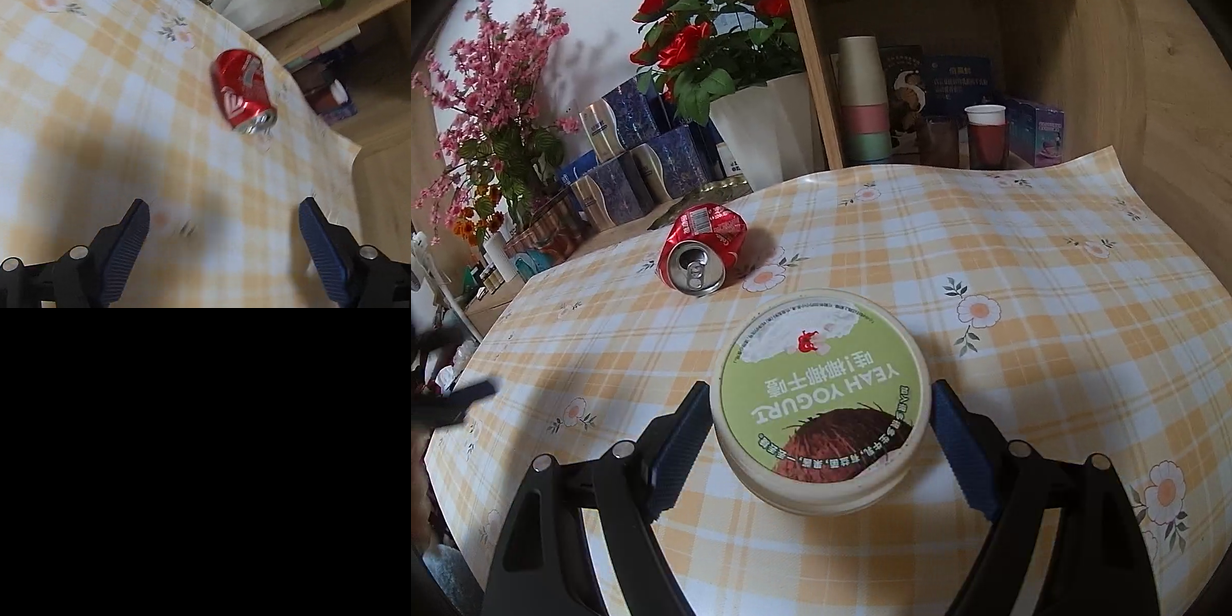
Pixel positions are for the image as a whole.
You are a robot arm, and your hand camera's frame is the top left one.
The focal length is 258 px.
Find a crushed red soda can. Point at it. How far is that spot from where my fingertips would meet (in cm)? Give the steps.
Where the fingertips would meet: at (222, 200), depth ≈ 13.1 cm
Crushed red soda can: at (243, 92), depth ≈ 29.0 cm
Forward = object depth - fingertip depth = 29.0 - 13.1 = 15.9 cm
Right of the fingertips ≈ 2.4 cm
Down from the fingertips ≈ -8.2 cm
Straight-line distance = sqrt(forward^2 + right^2 + down^2) = sqrt(15.9^2 + 2.4^2 + (-8.2)^2) = 18.1 cm
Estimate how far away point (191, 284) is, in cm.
18.4
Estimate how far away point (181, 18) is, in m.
0.330
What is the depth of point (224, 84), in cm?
29.2
